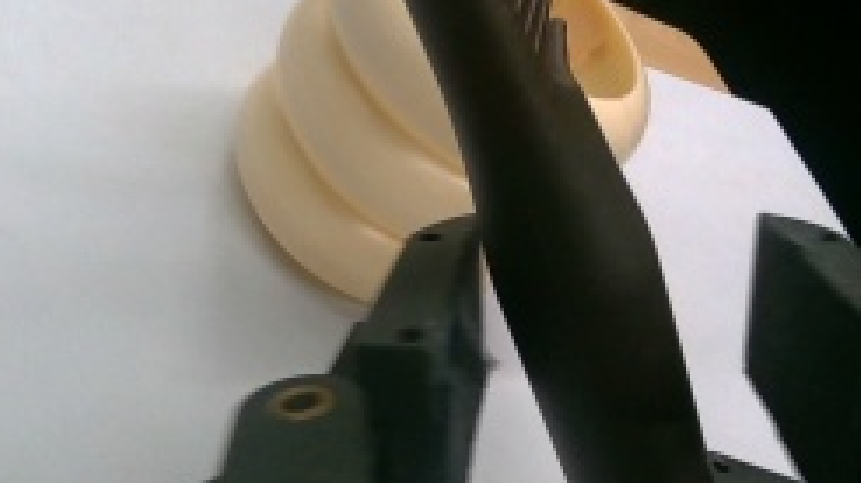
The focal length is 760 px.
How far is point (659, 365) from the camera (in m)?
0.088
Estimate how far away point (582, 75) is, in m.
0.258
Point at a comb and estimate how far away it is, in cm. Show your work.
Location: (565, 236)
Edge pixels: (486, 240), (628, 192)
Apparent span = √((628 - 486)² + (240 - 192)²) = 150 px
Real span ≈ 1.8 cm
Distance = focal length × real span / apparent span = 760 × 1.8 / 150 = 9.1 cm
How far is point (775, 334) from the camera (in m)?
0.106
